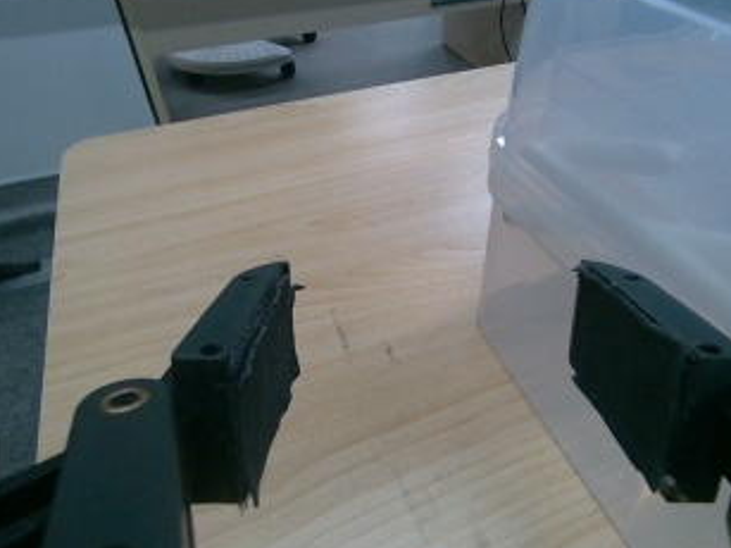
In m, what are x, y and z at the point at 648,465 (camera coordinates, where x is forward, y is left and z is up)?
(0.077, -0.043, -0.029)

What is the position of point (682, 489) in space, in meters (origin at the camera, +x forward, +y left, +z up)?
(0.073, -0.046, -0.031)

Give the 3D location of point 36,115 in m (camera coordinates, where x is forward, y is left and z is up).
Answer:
(1.243, 0.782, 0.377)

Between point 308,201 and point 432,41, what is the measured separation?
6.489 ft

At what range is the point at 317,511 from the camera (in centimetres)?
21.6

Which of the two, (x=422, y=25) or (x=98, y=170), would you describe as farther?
(x=422, y=25)

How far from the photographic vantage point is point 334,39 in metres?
2.12

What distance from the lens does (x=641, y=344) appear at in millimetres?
79

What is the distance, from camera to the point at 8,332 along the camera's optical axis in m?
1.06

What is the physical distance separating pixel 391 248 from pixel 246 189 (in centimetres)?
12.5

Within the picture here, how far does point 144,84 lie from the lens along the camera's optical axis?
50.51 inches

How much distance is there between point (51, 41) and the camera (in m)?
1.16

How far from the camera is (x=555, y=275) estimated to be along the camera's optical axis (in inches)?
8.15

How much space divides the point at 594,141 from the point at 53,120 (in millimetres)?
1411

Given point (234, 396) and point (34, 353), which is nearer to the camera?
point (234, 396)

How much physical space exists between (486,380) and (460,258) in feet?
0.30

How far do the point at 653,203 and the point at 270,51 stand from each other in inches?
73.12

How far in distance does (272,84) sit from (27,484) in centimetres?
192.4

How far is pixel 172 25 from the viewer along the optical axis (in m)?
1.24

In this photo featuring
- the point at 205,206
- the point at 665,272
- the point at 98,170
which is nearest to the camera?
the point at 665,272

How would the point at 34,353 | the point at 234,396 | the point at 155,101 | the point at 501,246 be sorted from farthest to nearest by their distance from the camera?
the point at 155,101 → the point at 34,353 → the point at 501,246 → the point at 234,396

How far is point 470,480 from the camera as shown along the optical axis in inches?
8.77

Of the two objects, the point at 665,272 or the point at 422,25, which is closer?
the point at 665,272
